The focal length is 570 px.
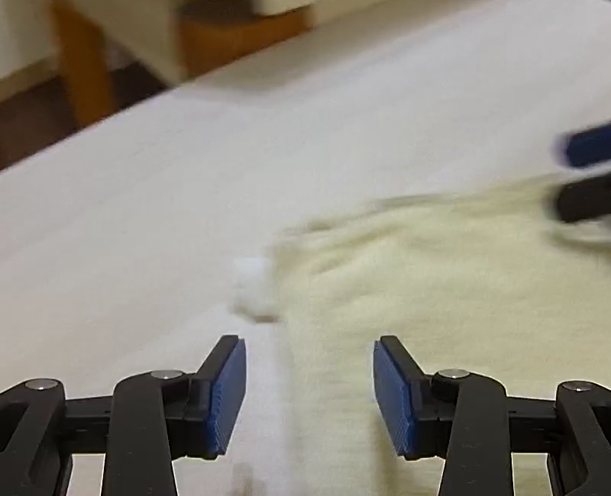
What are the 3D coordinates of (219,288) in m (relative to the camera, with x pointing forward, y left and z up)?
(0.250, 0.038, -0.018)

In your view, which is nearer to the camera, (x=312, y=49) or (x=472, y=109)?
(x=472, y=109)

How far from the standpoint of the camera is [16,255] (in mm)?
273

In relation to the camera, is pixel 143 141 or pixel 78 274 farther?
pixel 143 141

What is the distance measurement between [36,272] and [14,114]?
1.671m

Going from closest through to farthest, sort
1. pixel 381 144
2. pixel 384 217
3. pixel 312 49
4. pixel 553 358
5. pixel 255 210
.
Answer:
pixel 553 358 → pixel 384 217 → pixel 255 210 → pixel 381 144 → pixel 312 49

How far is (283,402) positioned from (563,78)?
0.293 meters

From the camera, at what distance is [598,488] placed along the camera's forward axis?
0.207 feet

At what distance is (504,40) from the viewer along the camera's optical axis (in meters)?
0.395

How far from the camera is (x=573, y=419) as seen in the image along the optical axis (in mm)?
85

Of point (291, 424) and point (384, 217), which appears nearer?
point (291, 424)

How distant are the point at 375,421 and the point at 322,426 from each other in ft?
0.062

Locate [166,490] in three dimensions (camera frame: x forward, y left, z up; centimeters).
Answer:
(6.9, 1.8, -3.2)

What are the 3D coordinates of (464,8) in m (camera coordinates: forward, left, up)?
(0.439, -0.134, 0.200)

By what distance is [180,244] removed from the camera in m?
0.271

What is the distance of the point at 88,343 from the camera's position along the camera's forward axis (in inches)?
9.14

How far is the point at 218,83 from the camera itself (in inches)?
14.88

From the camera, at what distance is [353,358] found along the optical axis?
0.216 meters

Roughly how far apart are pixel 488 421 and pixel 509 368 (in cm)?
11.1

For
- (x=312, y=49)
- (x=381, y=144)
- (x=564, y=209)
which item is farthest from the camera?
(x=312, y=49)

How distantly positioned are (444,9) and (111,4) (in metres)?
0.339

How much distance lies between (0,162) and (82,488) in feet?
5.168

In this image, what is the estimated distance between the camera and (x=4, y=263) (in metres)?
0.269
